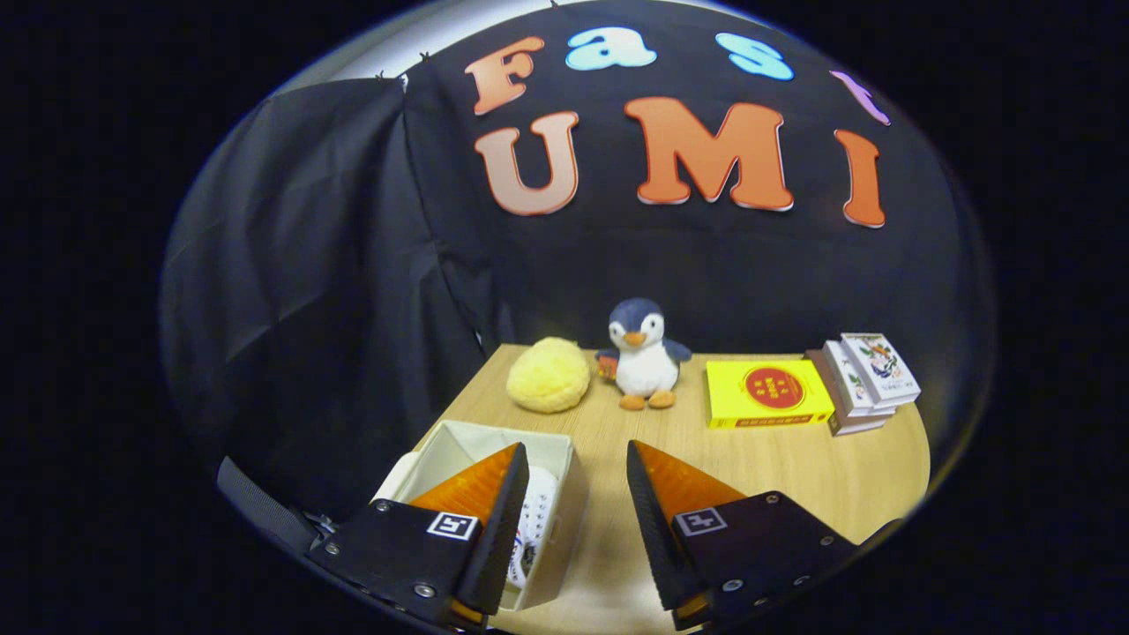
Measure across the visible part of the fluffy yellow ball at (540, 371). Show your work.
Physical size: about 14.6 cm
Opposite edges: (514, 363), (587, 387)
Apparent size = sqrt((587 - 514)^2 + (387 - 363)^2) = 77 px
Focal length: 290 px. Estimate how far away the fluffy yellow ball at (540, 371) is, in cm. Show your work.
Distance from the camera = focal length * physical size / apparent size = 290 * 14.6 / 77 = 55.0 cm
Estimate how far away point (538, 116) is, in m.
0.54
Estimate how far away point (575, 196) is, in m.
0.65
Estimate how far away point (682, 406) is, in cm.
51.5
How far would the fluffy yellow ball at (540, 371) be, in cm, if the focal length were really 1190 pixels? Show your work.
Distance from the camera = focal length * physical size / apparent size = 1190 * 14.6 / 77 = 225.6 cm
